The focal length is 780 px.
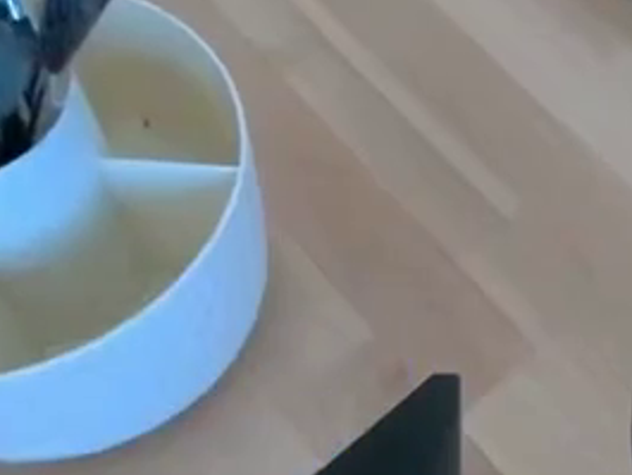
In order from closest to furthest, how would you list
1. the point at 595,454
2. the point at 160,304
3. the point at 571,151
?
1. the point at 160,304
2. the point at 595,454
3. the point at 571,151

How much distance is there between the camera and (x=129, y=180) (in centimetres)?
26.1

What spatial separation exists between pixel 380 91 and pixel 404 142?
0.032 metres

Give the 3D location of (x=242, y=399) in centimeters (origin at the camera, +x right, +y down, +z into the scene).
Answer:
(-2.8, 6.4, 31.2)

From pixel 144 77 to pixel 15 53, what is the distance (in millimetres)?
123

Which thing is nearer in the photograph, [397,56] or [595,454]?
[595,454]

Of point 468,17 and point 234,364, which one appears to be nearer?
point 234,364

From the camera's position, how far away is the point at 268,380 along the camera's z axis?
315mm

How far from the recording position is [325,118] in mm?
382

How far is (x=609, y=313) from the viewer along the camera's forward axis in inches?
12.61

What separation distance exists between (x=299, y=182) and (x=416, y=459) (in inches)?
11.50

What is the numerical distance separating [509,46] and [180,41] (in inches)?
7.38

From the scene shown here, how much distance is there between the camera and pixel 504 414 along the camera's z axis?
0.986ft

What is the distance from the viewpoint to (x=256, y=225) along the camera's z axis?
278 millimetres

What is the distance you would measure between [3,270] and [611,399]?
0.224 m

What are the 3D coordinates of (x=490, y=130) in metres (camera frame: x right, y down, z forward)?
(0.085, -0.053, 0.375)

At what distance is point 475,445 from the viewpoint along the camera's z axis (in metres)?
0.295

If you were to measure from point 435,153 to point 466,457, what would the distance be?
14.6cm

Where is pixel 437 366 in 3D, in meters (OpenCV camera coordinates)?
(0.050, 0.053, 0.314)

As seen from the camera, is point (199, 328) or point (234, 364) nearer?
point (199, 328)

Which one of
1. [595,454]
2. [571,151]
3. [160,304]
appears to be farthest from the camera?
[571,151]

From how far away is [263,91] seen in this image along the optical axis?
0.392m

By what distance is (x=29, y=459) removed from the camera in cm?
27.8
